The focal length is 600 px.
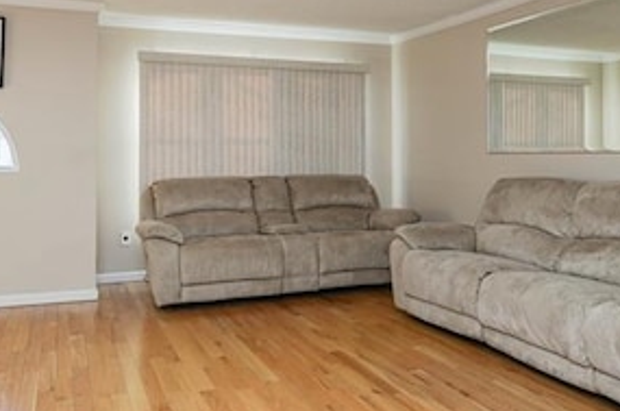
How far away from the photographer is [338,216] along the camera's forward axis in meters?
5.64

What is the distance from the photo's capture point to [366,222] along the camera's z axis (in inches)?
222

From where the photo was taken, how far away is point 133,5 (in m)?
4.87

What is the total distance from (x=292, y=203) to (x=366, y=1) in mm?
1958

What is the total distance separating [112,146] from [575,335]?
410cm

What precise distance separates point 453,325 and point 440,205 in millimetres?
2025

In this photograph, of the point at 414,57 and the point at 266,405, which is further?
the point at 414,57

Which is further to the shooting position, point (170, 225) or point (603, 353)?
point (170, 225)

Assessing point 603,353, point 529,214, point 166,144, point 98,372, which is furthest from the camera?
point 166,144

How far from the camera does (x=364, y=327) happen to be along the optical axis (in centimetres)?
423

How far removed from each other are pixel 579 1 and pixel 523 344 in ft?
7.84

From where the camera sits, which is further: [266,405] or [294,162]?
[294,162]

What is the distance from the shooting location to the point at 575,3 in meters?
4.09

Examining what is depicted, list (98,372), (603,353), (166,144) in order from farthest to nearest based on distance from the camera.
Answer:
(166,144) → (98,372) → (603,353)

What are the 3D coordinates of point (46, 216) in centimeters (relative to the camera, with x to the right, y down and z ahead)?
(-212, 6, 483)

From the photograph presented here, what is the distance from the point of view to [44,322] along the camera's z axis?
170 inches

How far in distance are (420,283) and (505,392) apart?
113 centimetres

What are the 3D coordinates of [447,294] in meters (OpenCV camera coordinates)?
(0.86, 0.54, 3.90)

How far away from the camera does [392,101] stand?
21.2 ft

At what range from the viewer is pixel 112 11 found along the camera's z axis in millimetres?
5109

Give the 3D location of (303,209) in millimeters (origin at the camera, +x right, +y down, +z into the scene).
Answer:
(-67, 12, 5612)

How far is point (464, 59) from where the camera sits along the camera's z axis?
17.3 ft

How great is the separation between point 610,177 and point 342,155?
2803 mm
